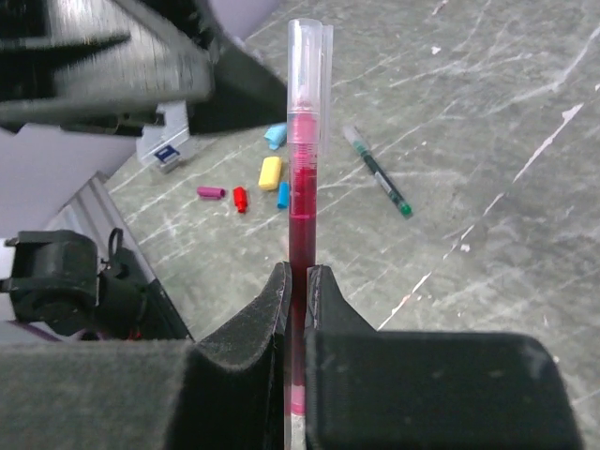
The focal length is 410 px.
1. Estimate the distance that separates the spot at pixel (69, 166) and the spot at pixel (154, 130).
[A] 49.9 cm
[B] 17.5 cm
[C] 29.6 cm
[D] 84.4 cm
B
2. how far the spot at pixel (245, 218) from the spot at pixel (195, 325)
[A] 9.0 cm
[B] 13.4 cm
B
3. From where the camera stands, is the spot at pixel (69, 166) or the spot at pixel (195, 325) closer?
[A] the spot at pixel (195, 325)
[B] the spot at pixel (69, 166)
A
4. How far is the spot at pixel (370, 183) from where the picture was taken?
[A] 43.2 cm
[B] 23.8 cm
A
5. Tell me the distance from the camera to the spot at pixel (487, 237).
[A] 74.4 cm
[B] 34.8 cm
B
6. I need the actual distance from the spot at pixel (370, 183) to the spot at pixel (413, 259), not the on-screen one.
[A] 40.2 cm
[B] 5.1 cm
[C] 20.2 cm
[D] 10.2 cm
D
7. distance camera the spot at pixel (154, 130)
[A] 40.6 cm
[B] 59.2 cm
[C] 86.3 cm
B
